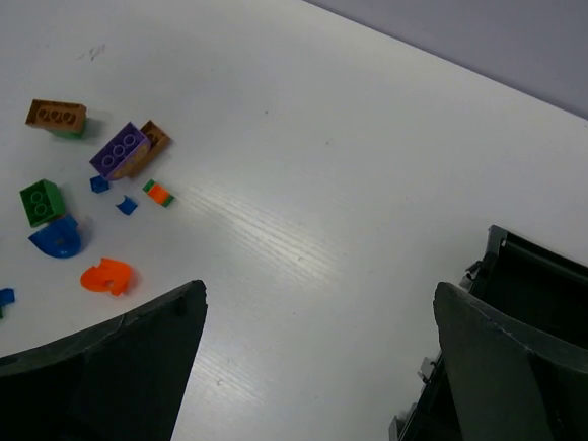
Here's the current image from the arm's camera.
<question>quick one: in the image, would the green brick near (42, 198) go down or up to get to the brown lego near (51, 116)?</question>
<answer>up</answer>
<question>Considering the gripper fingers open to 0.6 inches, is the studded purple brick near (129, 146) too wide to fit between them? Write 1 for yes and 0 for no.</question>
<answer>1</answer>
<question>Would moving the green brick near (42, 198) left or right bring it to the horizontal centre of the image?</question>
<answer>right</answer>
